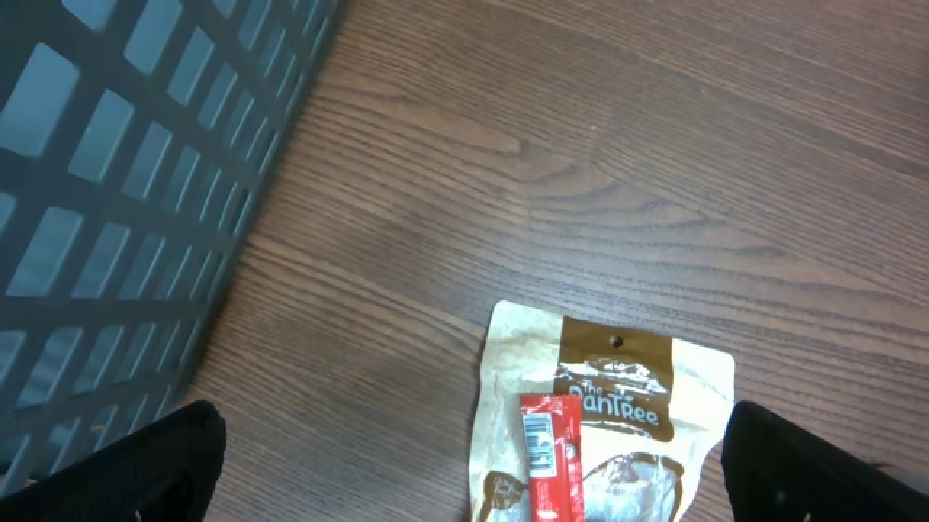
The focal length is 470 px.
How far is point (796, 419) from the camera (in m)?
0.295
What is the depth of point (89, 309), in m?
0.162
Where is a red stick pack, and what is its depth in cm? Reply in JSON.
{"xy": [549, 411], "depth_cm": 26.1}
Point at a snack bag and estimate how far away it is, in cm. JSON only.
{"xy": [649, 382], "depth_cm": 27.7}
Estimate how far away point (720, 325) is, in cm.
30.1
